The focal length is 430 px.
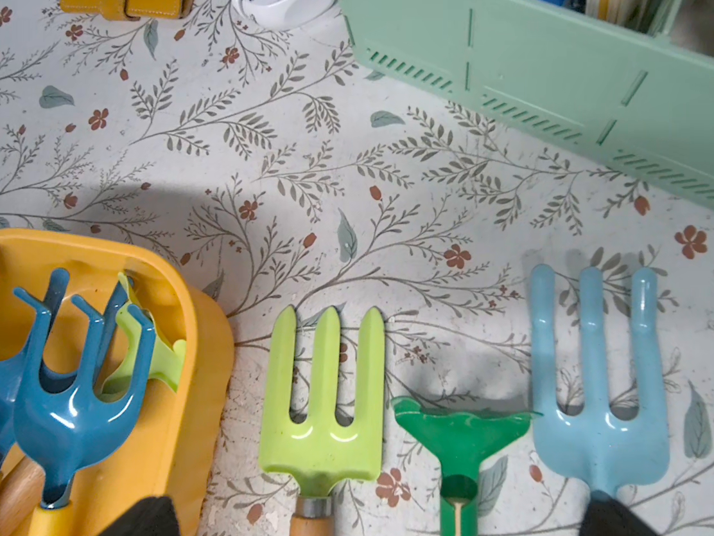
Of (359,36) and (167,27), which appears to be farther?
(167,27)

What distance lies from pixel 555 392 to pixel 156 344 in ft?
0.75

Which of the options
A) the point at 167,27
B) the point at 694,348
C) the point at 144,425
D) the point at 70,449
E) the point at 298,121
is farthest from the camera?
the point at 167,27

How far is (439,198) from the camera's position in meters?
0.27

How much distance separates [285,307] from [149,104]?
0.18 meters

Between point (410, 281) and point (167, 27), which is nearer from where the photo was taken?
point (410, 281)

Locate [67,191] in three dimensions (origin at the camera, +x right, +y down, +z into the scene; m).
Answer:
(-0.210, -0.051, 0.332)

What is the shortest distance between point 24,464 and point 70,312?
0.09m

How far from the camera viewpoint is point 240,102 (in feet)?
1.04

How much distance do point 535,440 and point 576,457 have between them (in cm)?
2.1

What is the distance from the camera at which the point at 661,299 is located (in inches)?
9.05

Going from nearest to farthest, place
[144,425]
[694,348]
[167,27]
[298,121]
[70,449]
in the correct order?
[694,348], [70,449], [144,425], [298,121], [167,27]

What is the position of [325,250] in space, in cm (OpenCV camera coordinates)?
(-1.9, -1.0, 27.9)

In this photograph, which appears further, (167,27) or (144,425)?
(167,27)

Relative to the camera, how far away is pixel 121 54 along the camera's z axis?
35.2 cm

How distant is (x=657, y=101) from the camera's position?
0.626ft

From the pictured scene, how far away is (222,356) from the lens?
9.86 inches

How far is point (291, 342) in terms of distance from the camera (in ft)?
0.87

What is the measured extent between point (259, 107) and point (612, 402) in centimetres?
28.5

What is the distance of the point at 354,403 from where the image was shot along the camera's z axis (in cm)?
25.2

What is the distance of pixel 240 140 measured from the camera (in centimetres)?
31.1

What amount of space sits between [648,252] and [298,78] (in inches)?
9.85

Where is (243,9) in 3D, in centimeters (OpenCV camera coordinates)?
(-7.9, -17.1, 31.7)
